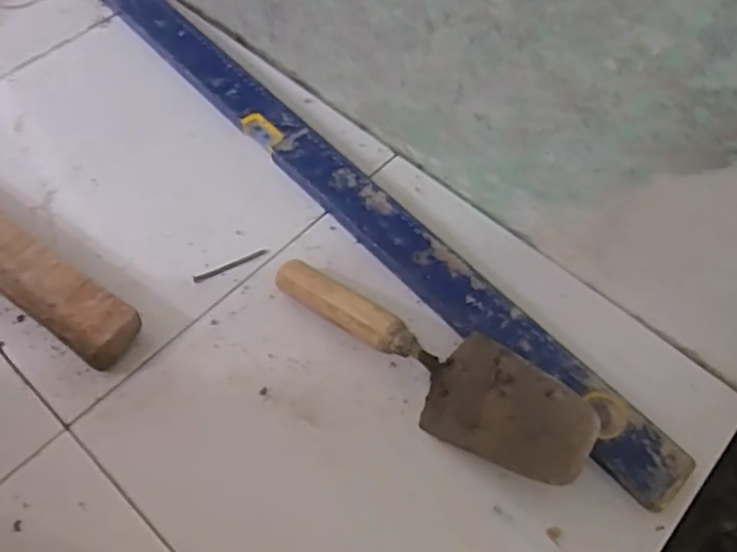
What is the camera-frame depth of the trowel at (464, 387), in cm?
50.1
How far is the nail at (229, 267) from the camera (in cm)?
57.6
